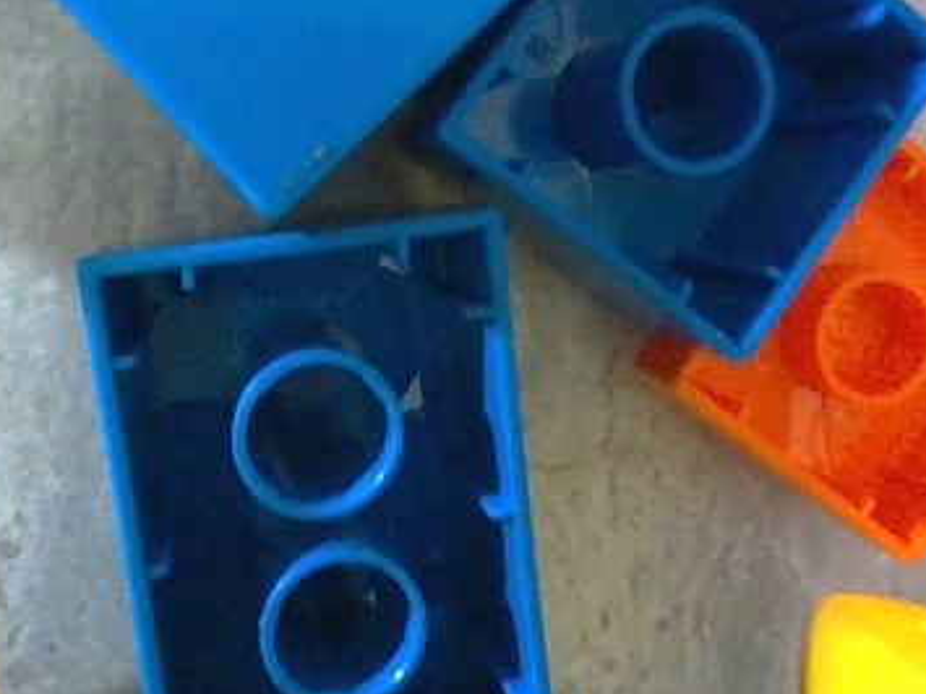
State the lateral offset of the upturned blue brick at (324, 530) with respect to the gripper tips.

Around 0.6cm left.

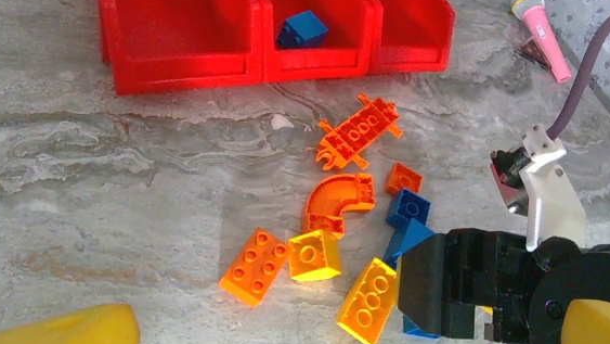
State the lateral offset of the red containers at (174, 3) with respect to the gripper tips.

Around 17.2cm left.

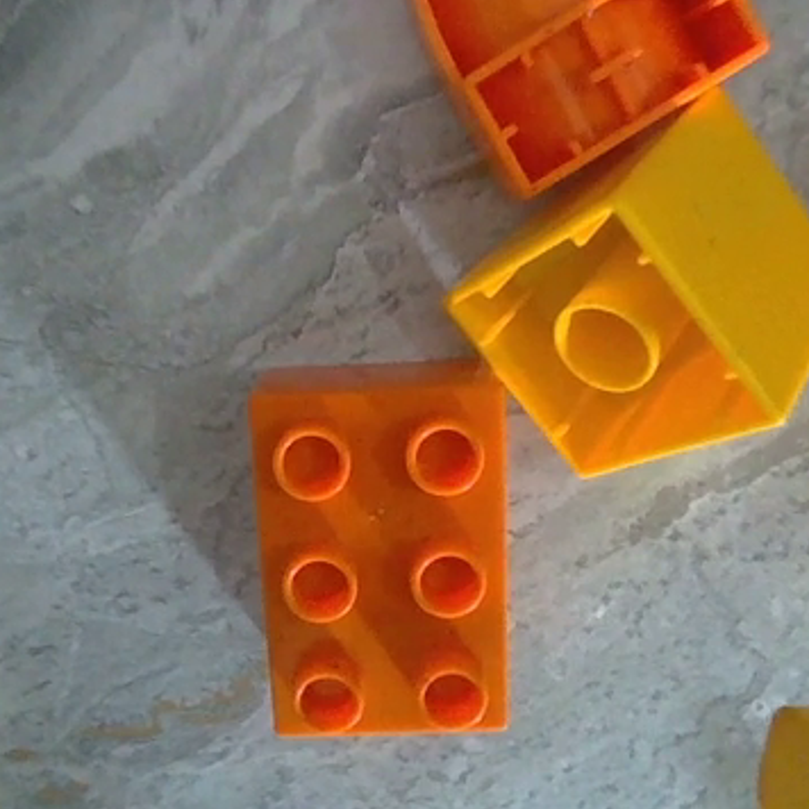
State the lateral offset of the yellow brick at (653, 292) with respect to the gripper tips.

Around 3.4cm right.

